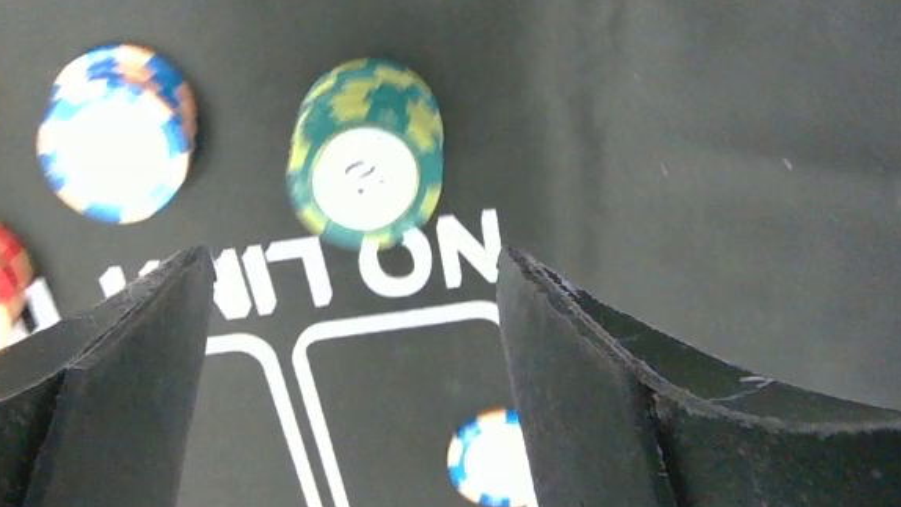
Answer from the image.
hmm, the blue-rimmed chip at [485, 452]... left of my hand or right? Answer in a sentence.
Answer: With respect to the fingers, the blue-rimmed chip at [485, 452] is located on the right.
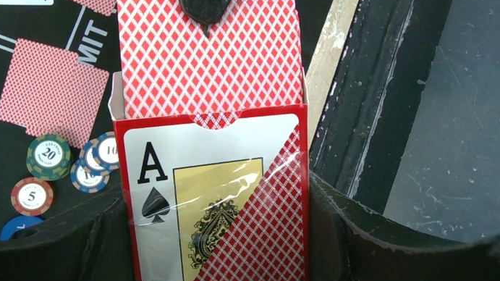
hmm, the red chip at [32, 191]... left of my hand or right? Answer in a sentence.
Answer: With respect to the fingers, the red chip at [32, 191] is located on the left.
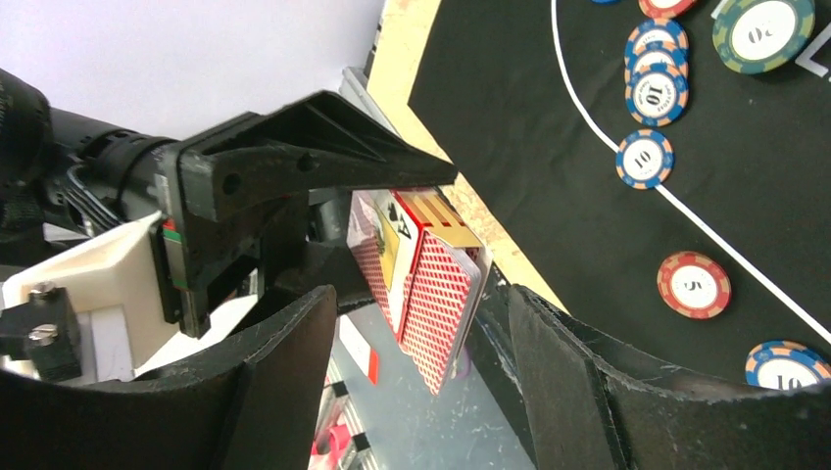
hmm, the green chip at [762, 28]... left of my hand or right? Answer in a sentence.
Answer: With respect to the fingers, the green chip at [762, 28] is located on the right.
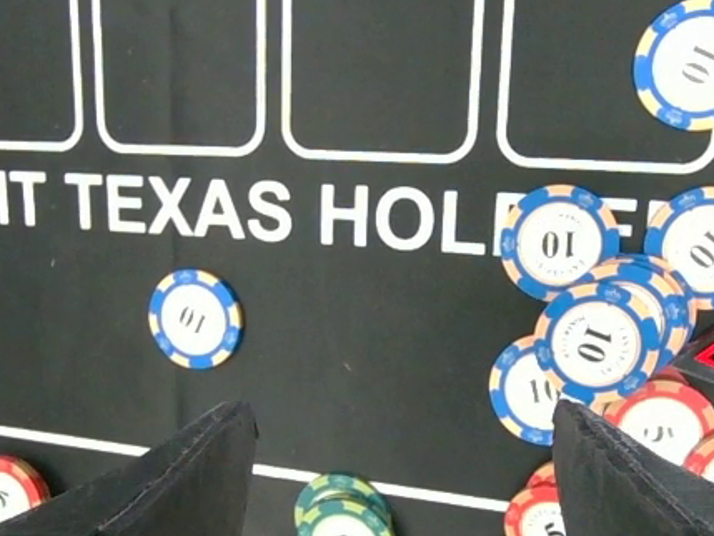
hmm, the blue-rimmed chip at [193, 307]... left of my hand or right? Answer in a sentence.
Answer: With respect to the fingers, the blue-rimmed chip at [193, 307] is located on the left.
